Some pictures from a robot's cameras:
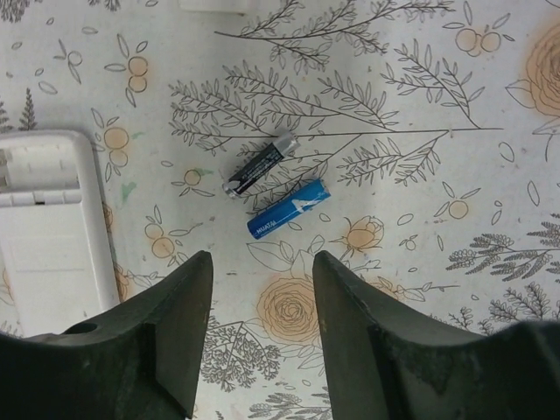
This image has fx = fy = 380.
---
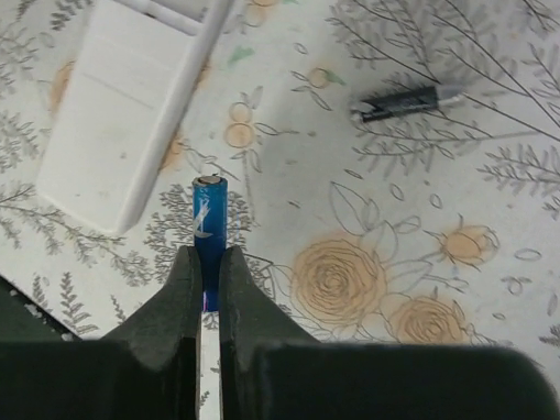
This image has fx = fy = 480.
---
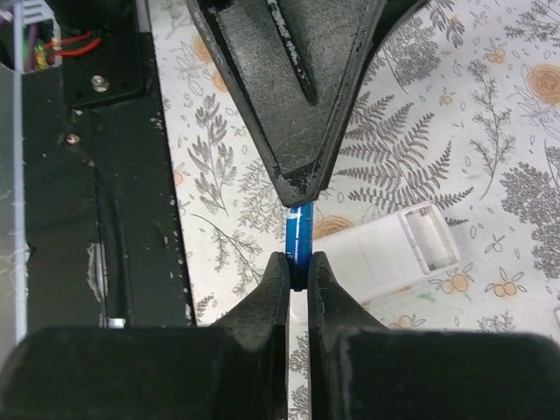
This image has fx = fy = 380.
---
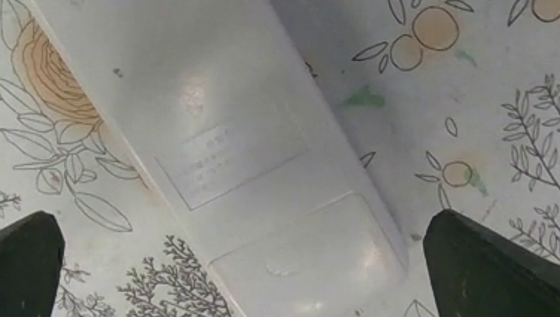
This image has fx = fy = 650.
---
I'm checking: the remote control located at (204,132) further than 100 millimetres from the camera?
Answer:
yep
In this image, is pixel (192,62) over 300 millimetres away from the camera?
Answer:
nope
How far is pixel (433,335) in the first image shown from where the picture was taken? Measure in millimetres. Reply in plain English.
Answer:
It's 68 millimetres away.
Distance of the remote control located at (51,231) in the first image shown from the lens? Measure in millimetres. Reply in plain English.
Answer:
Approximately 181 millimetres.
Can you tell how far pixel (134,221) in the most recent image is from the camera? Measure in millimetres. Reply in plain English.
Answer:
Roughly 200 millimetres.
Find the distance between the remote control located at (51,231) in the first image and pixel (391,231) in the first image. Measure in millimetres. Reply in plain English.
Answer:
About 169 millimetres, straight-line.
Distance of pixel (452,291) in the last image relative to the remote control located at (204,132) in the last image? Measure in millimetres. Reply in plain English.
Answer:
~74 millimetres
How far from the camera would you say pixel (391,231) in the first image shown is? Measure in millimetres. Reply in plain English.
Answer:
Roughly 192 millimetres.
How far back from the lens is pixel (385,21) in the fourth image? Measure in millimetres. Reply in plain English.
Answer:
It's roughly 175 millimetres from the lens.
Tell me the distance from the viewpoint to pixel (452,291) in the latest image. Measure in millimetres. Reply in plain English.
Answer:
The depth is 135 millimetres.
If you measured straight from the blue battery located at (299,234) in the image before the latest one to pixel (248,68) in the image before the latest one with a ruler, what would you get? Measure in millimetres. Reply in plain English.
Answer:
The distance is about 60 millimetres.
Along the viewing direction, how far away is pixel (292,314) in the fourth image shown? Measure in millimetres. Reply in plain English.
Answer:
It's roughly 188 millimetres from the lens.
